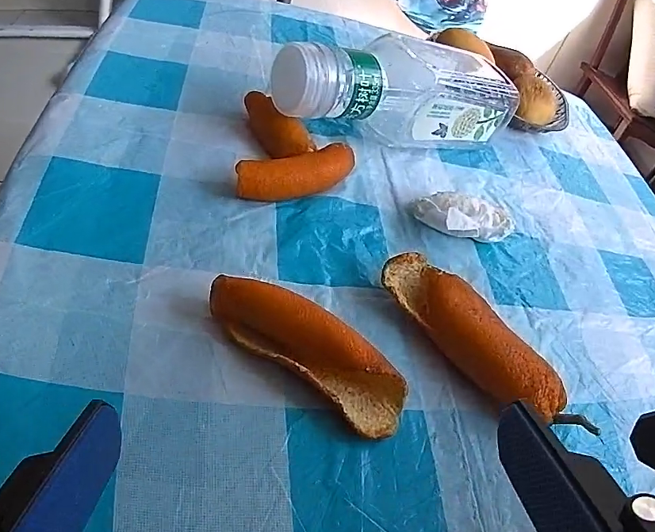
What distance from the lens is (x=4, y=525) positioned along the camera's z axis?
59 mm

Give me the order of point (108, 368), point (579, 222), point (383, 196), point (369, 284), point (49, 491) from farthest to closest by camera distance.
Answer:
point (579, 222) > point (383, 196) > point (369, 284) > point (108, 368) > point (49, 491)

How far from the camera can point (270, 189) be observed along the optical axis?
0.218 meters

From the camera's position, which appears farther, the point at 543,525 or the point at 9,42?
the point at 9,42

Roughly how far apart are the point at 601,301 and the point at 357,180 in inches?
6.37

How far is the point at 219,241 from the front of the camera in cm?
20.1

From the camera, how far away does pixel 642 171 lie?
3.956 ft

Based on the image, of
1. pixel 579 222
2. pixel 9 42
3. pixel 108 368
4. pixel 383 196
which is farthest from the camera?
pixel 9 42

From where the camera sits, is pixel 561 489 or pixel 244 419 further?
pixel 244 419

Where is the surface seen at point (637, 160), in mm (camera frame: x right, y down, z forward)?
(927, -312, 1218)

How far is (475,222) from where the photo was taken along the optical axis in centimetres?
24.0

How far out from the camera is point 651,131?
3.424ft

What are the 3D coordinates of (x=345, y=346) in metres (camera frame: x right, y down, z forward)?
(0.006, 0.027, 0.163)

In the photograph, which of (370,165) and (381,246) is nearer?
(381,246)

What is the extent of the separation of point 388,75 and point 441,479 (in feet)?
0.635

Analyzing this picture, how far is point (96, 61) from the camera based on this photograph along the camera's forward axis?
259mm

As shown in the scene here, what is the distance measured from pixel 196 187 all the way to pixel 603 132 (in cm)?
43.5

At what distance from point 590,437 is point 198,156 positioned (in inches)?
9.07

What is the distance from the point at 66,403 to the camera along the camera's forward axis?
136mm

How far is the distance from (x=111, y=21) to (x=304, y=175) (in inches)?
8.18

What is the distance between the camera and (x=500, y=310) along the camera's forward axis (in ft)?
0.744

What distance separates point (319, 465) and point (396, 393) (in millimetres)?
37

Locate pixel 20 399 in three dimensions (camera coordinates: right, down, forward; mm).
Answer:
(-98, 43, 130)
